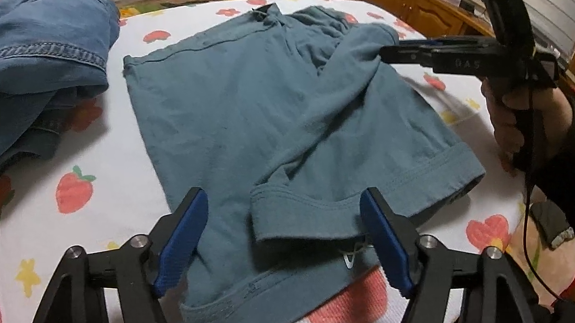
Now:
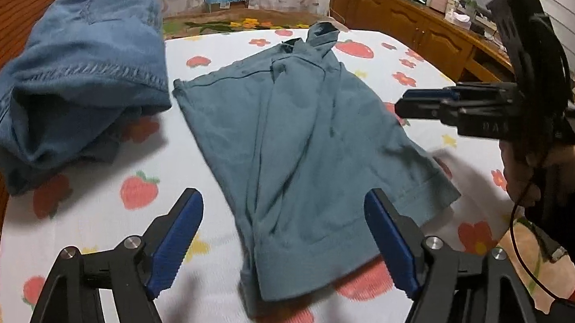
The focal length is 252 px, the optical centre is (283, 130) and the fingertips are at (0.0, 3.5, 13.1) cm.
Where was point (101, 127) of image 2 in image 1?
[32, 117]
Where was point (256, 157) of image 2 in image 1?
[205, 143]
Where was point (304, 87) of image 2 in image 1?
[274, 56]
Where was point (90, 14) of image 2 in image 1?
out of view
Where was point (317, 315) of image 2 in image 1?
out of view
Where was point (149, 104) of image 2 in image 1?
[81, 84]
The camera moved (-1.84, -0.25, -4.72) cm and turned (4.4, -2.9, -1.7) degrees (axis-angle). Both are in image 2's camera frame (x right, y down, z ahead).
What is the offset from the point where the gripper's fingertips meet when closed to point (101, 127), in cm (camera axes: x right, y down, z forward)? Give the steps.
Same point in image 1: (32, 117)
Lens distortion: too large to triangulate
Estimated depth ≈ 15.4 cm
Right of the camera ≈ -13.7 cm
Down from the camera ≈ -0.2 cm
From the fingertips = (right, down, depth) − fingertips = (-13.7, -0.2, 15.4) − (0.0, 3.5, 13.1) = (-13.7, -3.7, 2.3) cm
Is that point where the fingertips would close? no
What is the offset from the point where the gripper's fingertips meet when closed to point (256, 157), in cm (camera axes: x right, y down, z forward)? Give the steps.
Same point in image 1: (205, 143)
Lens distortion: small
With the camera's turn undone = (205, 143) rotated by (-4.4, 2.9, 1.7) degrees = (218, 160)
Disparity in x = 218 − 256 = -38 px
Pixels from centre = 218 − 283 = -65 px
Depth = (focal length × move right − pixels from centre × move ahead) ÷ disparity = (252 × (-1.84) − (-65) × (-4.72)) ÷ (-38) = (-463.68 − 306.8) ÷ (-38) = -770.48 ÷ (-38) = 20.3 cm
Right of the camera = (x − centre x) × depth ÷ focal length = (256 − 283) × 20.3 ÷ 252 = -2.2 cm
Down from the camera = (y − centre y) × depth ÷ focal length = (157 − 130) × 20.3 ÷ 252 = 2.2 cm
From the fingertips = (right, down, depth) − fingertips = (-2.2, 2.2, 20.3) − (0.0, 3.5, 13.1) = (-2.2, -1.3, 7.2) cm
Is that point where the fingertips would close? no
